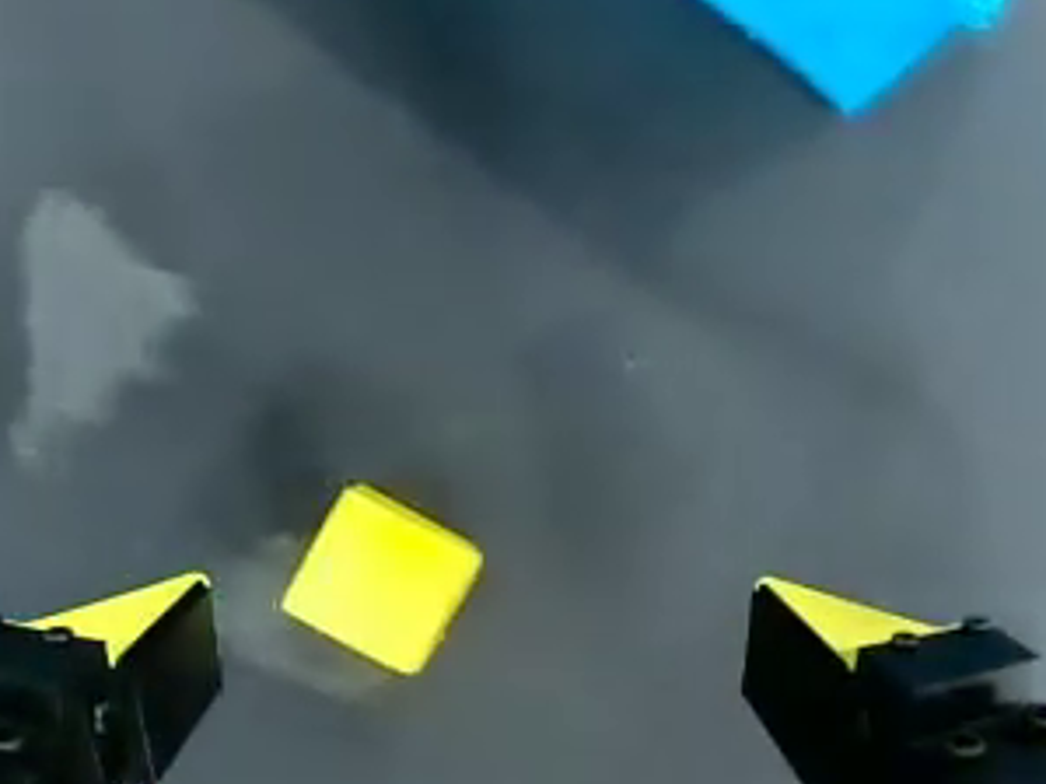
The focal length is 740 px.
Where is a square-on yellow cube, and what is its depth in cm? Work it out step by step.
Pixel: (386, 582)
Opposite edges: (315, 543), (454, 619)
Span in pixels = √((454 − 315)² + (619 − 543)²) = 158 px
Real span ≈ 3.2 cm
Distance from the camera = focal length × real span / span in pixels = 740 × 3.2 / 158 = 15.0 cm
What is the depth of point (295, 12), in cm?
20.0
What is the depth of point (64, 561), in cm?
16.4
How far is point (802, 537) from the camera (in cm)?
18.1
